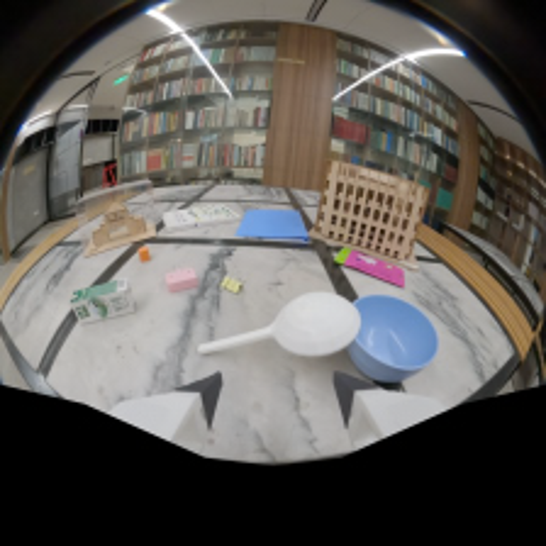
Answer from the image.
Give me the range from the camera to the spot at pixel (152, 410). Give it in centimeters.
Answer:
6.7 cm from the camera.
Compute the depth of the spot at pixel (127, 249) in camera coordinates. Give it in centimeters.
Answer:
Around 52.6 cm.
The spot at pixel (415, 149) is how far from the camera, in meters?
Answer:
Around 1.807 m.
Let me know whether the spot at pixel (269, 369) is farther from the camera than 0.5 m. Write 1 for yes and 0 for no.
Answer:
0
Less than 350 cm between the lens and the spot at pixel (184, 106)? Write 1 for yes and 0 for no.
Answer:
1
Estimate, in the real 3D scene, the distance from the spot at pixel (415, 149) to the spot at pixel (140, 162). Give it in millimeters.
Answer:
I get 3372 mm.
